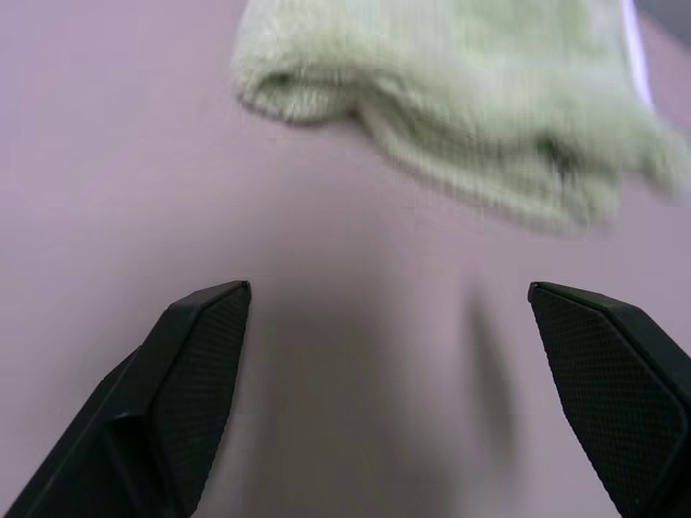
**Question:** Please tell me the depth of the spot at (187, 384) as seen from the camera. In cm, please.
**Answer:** 6.8cm

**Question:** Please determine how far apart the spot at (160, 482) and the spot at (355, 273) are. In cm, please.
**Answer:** 8.0cm

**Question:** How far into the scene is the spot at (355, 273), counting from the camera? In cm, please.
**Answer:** 13.1cm

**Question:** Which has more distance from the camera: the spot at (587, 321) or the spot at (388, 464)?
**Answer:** the spot at (388, 464)

